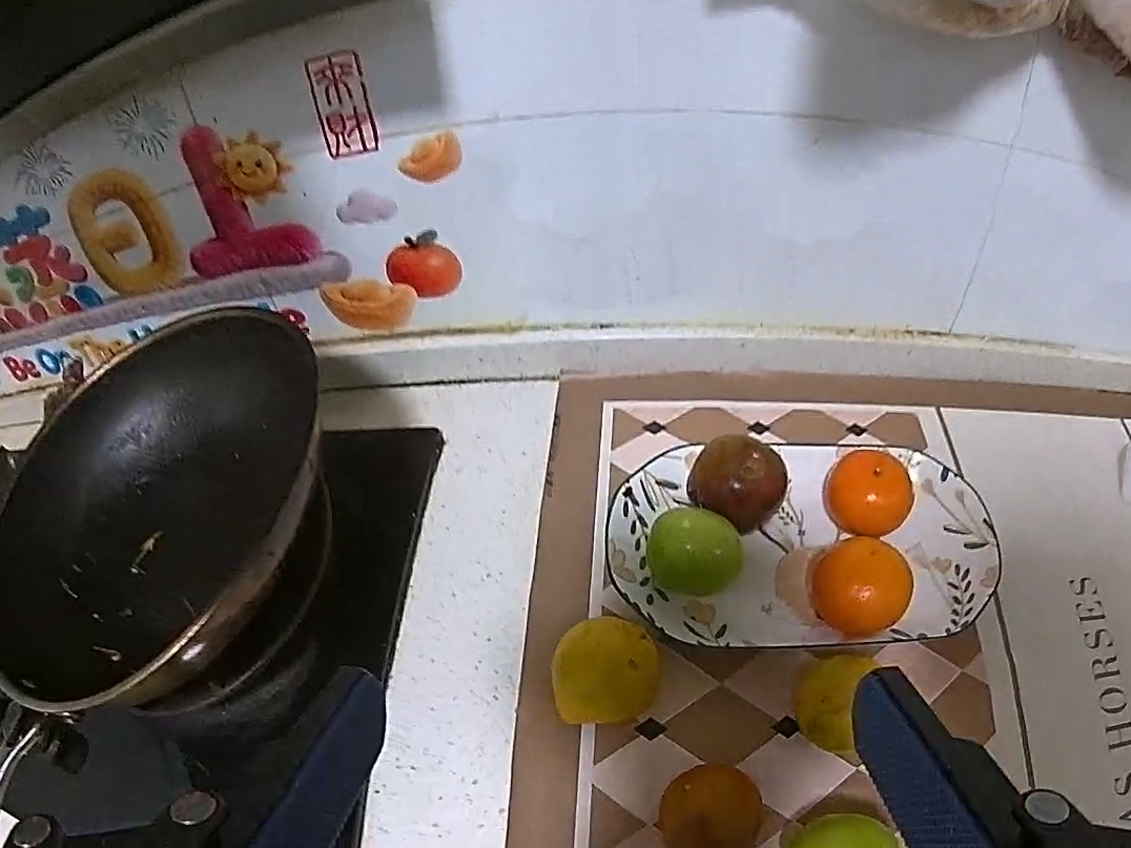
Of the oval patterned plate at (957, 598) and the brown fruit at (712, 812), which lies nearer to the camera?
The brown fruit
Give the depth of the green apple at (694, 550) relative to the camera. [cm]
Approximately 37.9 cm
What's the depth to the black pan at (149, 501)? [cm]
Approximately 40.9 cm
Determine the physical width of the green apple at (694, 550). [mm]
Approximately 59 mm
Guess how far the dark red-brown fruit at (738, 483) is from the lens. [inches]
Approximately 15.8 in
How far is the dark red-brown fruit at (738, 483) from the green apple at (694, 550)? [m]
Approximately 0.055 m
